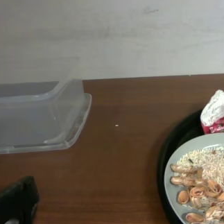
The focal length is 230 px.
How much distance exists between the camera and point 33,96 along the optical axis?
1.204ft

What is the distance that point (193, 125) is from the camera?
38.3 centimetres

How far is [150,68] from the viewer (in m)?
0.614

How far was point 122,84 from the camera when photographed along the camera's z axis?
1.991 ft

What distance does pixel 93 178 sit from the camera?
0.336m

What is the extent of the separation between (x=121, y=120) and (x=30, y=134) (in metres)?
0.165

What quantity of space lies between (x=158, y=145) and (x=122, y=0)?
1.210 feet

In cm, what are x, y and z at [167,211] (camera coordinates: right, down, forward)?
(6.1, 11.0, 24.3)

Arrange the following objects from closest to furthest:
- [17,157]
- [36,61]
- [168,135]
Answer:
[168,135], [17,157], [36,61]

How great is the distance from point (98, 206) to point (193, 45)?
0.452m

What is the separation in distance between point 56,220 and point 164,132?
218 mm

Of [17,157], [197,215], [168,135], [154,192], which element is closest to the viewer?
[197,215]

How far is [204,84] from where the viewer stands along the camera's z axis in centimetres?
53.4

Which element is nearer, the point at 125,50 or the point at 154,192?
the point at 154,192

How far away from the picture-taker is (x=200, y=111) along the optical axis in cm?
40.4

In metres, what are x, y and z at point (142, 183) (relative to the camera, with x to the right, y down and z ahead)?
(0.043, 0.099, 0.311)

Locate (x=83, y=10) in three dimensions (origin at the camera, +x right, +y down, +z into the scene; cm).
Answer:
(-6.8, -25.3, 57.0)

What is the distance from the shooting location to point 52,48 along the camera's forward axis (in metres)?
0.643

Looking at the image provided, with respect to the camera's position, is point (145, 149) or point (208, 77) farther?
point (208, 77)

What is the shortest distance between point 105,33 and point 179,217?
0.488 m

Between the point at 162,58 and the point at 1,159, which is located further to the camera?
the point at 162,58

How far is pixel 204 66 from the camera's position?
22.71 inches

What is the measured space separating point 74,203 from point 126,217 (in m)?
0.074
